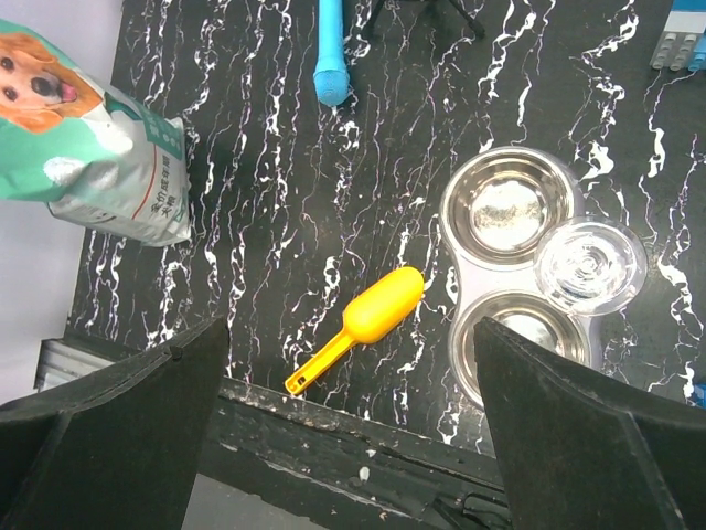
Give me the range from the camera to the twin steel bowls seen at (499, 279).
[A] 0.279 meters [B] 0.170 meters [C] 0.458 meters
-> [C] 0.458 meters
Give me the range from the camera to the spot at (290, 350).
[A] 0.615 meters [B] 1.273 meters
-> [A] 0.615 meters
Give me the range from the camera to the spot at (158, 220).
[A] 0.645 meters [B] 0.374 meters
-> [A] 0.645 meters
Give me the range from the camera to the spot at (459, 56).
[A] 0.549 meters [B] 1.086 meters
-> [A] 0.549 meters
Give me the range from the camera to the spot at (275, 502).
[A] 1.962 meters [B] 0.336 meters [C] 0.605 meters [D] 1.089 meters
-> [C] 0.605 meters
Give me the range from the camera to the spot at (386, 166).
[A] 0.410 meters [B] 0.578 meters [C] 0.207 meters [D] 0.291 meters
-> [B] 0.578 meters
